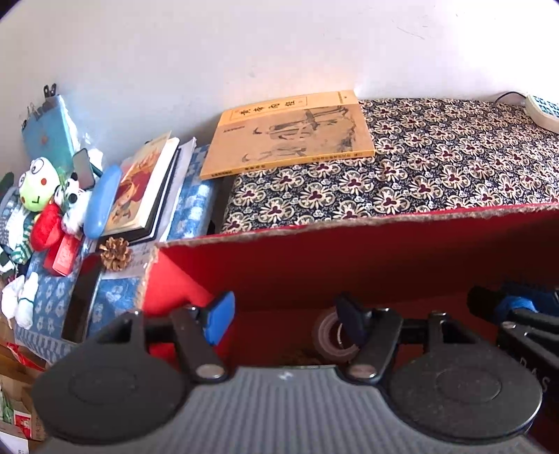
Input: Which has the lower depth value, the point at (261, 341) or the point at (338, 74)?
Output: point at (261, 341)
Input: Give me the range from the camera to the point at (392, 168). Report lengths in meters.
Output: 0.300
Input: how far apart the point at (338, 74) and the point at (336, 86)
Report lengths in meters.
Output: 0.024
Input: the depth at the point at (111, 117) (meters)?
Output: 0.431
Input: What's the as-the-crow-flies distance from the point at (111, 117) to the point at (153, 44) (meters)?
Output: 0.202
